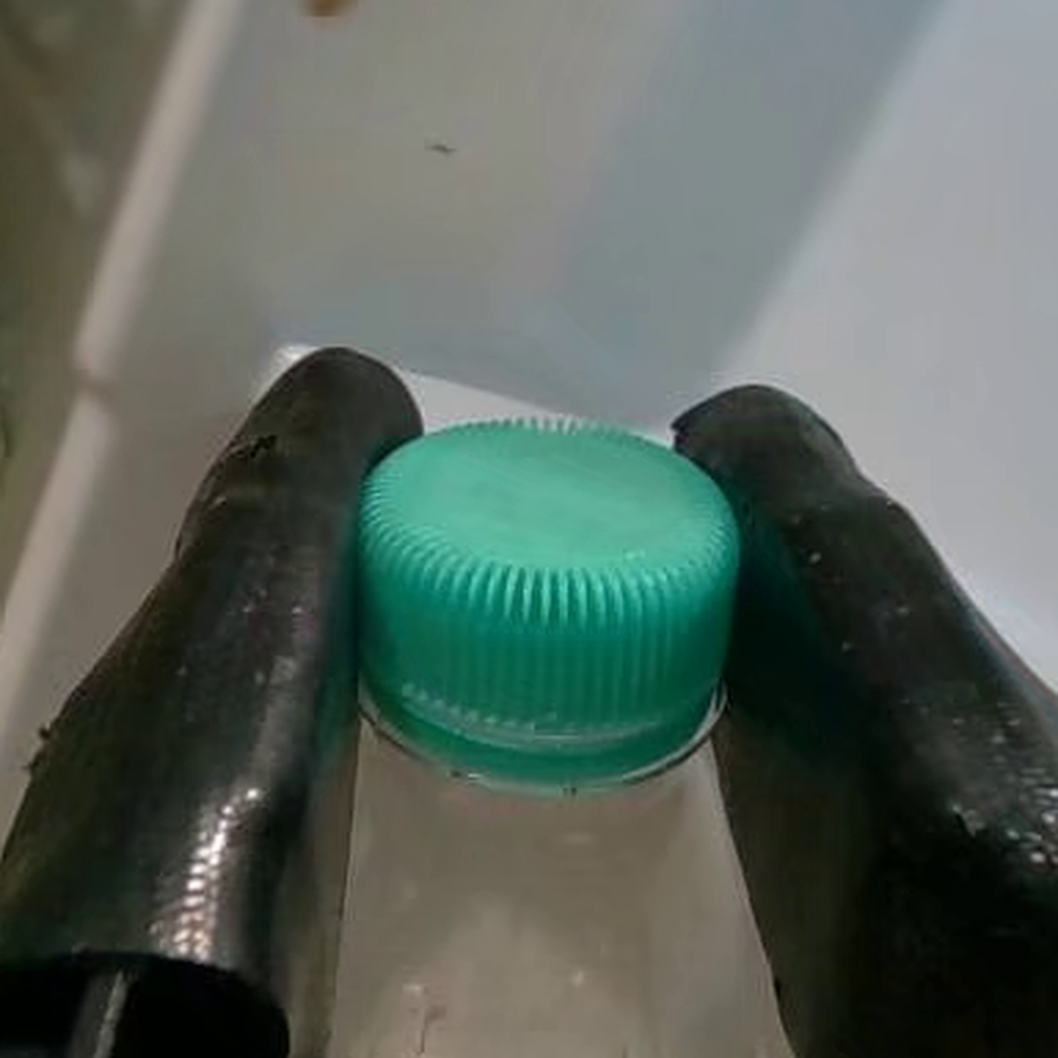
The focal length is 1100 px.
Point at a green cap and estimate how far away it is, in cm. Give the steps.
Location: (546, 563)
Edge pixels: (362, 597), (728, 612)
Span in pixels = sqrt((728 - 362)**2 + (612 - 597)**2) = 366 px
True span ~ 2.6 cm
Depth = focal length * true span / span in pixels = 1100 * 2.6 / 366 = 7.8 cm
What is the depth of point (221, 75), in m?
0.12
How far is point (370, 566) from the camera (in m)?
0.08
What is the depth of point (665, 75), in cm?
14.5
